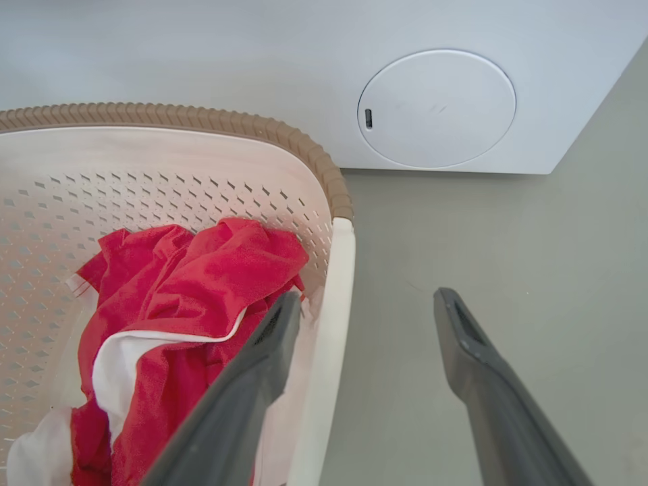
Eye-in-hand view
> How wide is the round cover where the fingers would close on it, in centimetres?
Approximately 10.4 cm.
